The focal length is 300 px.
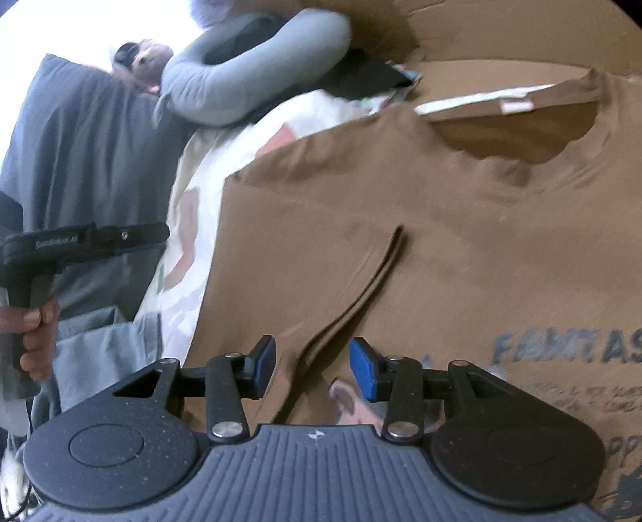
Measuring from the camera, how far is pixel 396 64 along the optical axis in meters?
0.360

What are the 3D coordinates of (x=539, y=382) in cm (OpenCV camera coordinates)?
(9.7, 4.8, 10.0)

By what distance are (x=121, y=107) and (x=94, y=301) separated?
318 mm

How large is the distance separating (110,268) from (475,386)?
19.85 inches

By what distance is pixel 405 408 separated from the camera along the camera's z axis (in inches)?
2.58

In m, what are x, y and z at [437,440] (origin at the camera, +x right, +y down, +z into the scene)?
(0.024, 0.034, 0.051)

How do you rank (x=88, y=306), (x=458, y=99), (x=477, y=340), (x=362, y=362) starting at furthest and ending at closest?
(x=88, y=306) → (x=458, y=99) → (x=477, y=340) → (x=362, y=362)

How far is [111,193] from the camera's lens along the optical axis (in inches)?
14.21

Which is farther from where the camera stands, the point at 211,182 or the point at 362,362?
the point at 211,182

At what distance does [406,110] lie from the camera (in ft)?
0.688

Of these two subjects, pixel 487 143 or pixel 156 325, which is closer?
pixel 487 143

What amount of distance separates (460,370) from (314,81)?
1.120ft

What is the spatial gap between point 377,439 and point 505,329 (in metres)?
0.102

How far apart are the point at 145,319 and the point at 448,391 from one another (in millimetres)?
359

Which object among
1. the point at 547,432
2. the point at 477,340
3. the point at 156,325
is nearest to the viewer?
the point at 547,432

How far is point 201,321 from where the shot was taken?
0.248m

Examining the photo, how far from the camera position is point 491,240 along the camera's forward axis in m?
0.143

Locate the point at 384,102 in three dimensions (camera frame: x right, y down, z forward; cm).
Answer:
(7.4, -19.5, 29.7)

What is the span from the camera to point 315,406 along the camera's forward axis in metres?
0.165

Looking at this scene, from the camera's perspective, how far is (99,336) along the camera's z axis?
13.40 inches

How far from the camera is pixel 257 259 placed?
0.787 ft

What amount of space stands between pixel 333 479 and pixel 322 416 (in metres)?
0.127
